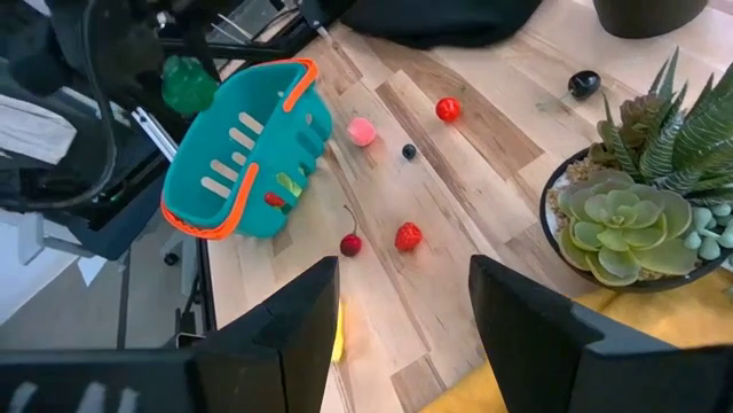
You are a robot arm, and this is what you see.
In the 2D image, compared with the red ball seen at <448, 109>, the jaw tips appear lower.
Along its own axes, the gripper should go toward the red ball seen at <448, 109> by 2.6 in to the right and 0.6 in up.
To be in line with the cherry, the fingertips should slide 1.4 in to the left.
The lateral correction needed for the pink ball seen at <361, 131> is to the left.
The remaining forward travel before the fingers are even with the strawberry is 8.6 in.
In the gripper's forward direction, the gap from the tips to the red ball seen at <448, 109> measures 12.0 in.
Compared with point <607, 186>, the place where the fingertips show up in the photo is lower.
